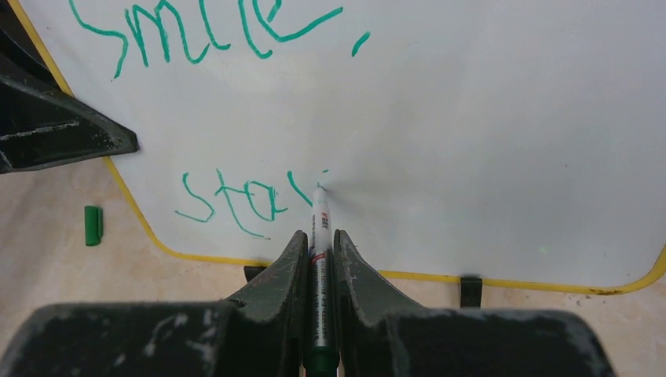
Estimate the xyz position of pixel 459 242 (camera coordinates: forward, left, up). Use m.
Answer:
(0.212, -0.079, -0.032)

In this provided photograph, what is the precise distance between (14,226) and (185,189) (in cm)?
27.6

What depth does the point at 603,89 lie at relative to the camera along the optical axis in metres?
0.142

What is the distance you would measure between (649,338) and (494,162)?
0.169 meters

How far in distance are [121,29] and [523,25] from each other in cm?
19.7

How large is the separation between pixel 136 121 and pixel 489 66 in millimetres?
207

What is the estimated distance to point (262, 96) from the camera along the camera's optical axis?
0.183 m

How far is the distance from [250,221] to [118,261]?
0.571 ft

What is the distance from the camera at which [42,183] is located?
0.377m

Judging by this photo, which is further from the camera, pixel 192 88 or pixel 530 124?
pixel 192 88

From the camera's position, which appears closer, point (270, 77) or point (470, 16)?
point (470, 16)

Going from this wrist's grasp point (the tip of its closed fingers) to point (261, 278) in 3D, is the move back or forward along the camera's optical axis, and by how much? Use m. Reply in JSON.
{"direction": "back", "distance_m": 0.053}

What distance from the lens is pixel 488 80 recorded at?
0.151 meters

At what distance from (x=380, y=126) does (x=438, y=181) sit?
4.6cm

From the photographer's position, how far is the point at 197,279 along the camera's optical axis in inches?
11.77

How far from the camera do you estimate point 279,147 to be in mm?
201

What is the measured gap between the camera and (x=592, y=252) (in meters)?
0.194

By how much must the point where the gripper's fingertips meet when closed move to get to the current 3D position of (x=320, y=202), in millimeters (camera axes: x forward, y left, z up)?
(34, 3, 14)

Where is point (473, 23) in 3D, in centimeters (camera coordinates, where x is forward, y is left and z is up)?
(13.8, -5.7, 6.9)

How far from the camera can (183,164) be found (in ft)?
0.749

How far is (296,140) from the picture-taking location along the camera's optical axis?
0.640 feet

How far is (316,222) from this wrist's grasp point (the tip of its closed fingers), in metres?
0.010

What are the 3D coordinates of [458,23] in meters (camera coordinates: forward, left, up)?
(0.140, -0.052, 0.069)

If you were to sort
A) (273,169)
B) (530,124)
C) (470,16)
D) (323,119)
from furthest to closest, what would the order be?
(273,169) > (323,119) > (530,124) > (470,16)

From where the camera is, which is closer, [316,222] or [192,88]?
[316,222]

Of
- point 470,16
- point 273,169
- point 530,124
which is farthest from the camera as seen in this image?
point 273,169

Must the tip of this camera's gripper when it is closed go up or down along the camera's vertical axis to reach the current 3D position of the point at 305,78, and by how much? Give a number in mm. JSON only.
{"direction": "up", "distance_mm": 77}
